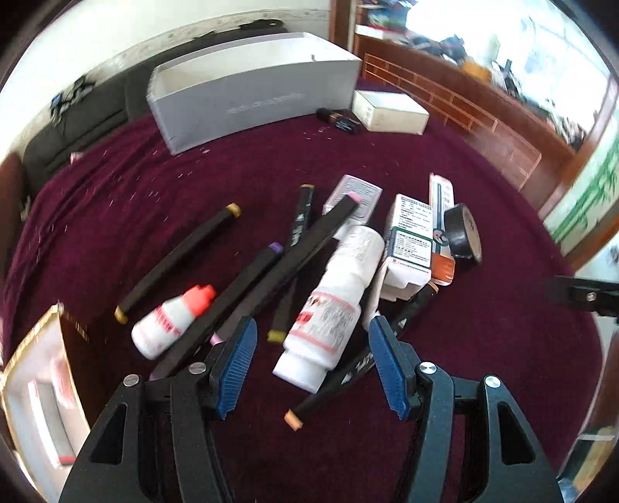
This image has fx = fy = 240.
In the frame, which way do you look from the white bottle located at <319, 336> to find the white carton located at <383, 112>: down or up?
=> Up
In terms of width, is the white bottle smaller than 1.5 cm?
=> No
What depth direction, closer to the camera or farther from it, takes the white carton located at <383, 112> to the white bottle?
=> Closer
